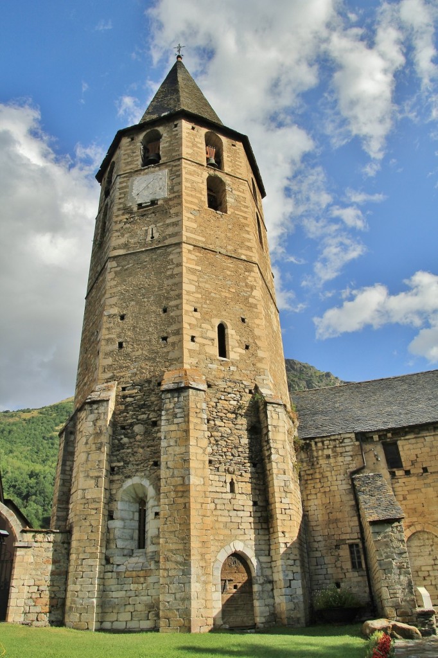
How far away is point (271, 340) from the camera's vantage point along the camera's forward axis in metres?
17.3

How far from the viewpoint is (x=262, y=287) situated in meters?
17.4

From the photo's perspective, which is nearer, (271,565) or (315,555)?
(271,565)

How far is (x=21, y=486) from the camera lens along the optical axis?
51.7 m

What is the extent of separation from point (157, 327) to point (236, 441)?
414 centimetres

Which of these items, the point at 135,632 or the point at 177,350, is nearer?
the point at 135,632

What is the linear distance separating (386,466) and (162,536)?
859 cm

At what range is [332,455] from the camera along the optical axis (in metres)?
16.4

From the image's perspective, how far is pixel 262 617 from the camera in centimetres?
1136

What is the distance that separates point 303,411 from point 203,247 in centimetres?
806

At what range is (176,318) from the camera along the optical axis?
47.5 ft

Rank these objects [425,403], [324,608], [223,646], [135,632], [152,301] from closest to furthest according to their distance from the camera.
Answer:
[223,646] < [135,632] < [324,608] < [152,301] < [425,403]

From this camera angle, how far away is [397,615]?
1127 centimetres

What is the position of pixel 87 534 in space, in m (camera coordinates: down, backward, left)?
(4.93, -11.57, 3.15)

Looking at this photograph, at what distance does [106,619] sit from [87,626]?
0.45 metres

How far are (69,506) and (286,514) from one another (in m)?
5.80

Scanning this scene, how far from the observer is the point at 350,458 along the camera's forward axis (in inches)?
643

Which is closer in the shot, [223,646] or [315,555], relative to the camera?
[223,646]

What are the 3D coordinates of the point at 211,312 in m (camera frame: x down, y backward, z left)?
(-0.51, -15.12, 0.23)

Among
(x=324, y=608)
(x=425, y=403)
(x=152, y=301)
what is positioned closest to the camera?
(x=324, y=608)

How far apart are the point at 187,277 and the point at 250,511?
7156mm

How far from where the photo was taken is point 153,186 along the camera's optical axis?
17.8m

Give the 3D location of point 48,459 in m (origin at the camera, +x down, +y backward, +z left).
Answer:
(17.01, -62.81, 22.19)
